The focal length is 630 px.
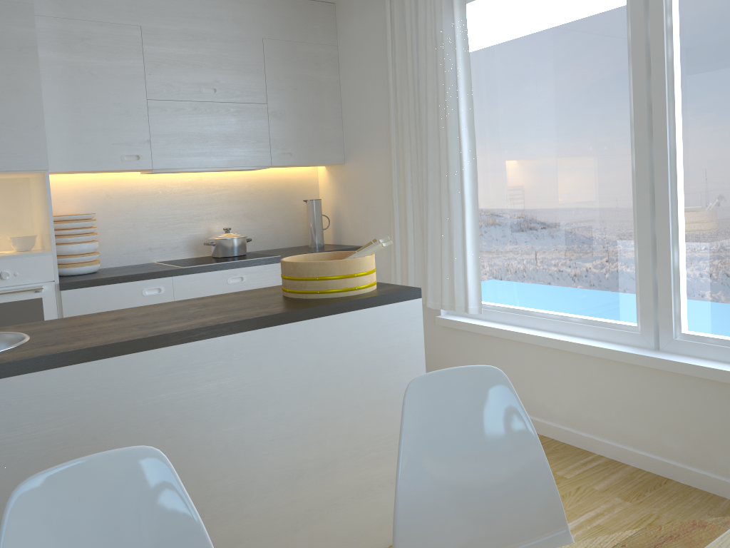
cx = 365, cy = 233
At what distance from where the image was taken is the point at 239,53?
13.5 ft

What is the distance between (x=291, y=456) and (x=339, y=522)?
341mm

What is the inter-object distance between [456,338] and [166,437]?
2.25 meters

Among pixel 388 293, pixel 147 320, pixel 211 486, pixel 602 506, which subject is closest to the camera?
pixel 211 486

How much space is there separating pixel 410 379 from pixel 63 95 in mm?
2537

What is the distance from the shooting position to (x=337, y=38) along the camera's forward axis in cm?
456

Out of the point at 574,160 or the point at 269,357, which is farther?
the point at 574,160

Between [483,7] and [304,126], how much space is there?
150 centimetres

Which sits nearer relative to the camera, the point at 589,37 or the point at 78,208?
the point at 589,37

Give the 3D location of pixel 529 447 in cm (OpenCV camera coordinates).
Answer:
(39, 51, 150)

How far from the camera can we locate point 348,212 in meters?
4.65

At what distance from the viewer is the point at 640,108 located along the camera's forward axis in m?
2.80

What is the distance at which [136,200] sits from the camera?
13.6ft

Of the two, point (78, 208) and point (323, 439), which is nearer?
point (323, 439)

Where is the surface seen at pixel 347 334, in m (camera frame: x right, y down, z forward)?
(-0.06, 0.36, 2.25)

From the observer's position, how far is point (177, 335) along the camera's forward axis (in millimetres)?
1889

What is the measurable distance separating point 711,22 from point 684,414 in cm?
163

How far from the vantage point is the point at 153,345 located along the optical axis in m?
1.85

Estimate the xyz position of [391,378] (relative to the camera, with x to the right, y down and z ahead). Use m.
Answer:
(0.10, 0.54, 2.37)

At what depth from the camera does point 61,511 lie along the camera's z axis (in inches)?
42.0

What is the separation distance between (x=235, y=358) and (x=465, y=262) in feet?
6.08

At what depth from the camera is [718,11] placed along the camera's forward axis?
2.53 meters

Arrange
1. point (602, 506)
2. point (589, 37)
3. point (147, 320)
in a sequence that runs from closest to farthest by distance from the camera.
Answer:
point (147, 320)
point (602, 506)
point (589, 37)
